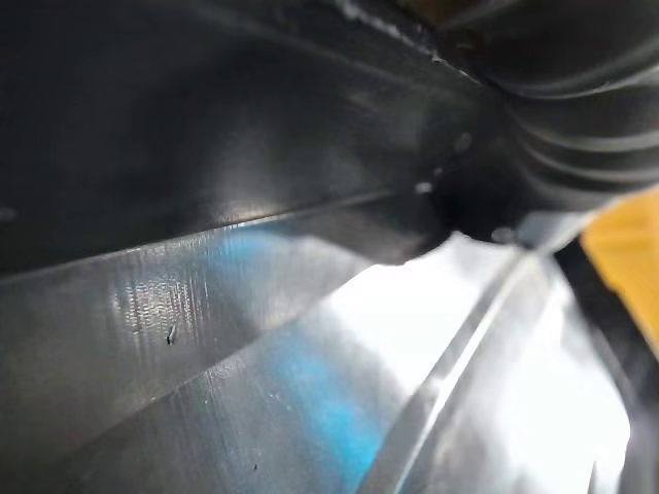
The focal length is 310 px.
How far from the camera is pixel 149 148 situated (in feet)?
0.14

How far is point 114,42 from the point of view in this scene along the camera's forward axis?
0.03m

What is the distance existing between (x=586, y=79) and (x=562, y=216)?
0.148ft

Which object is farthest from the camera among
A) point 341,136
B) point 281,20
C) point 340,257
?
point 340,257

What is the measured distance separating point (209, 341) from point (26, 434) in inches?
1.09

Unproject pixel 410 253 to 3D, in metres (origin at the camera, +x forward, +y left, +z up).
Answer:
(0.111, -0.025, 0.001)

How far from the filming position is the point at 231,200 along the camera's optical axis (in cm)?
6.1

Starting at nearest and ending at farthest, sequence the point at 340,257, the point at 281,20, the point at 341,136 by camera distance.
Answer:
the point at 281,20 < the point at 341,136 < the point at 340,257

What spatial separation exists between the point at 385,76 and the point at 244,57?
0.075 ft

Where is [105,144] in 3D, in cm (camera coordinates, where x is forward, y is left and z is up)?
(3.8, 2.9, 1.4)

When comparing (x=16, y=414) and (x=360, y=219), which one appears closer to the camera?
(x=16, y=414)

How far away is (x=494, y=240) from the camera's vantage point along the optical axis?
0.12 m

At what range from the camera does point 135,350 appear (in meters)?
0.05

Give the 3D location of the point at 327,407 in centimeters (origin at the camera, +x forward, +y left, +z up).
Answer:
(8.1, 0.3, -3.9)

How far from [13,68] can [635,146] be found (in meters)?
0.10

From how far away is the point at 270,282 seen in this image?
0.07 m

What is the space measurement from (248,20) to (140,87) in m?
0.01

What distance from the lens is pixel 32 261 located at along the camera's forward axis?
0.161 ft

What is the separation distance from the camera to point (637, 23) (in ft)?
0.25

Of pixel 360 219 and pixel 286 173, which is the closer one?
pixel 286 173

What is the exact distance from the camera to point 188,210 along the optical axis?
0.06m

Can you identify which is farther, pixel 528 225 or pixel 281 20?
pixel 528 225

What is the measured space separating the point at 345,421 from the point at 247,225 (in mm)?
60
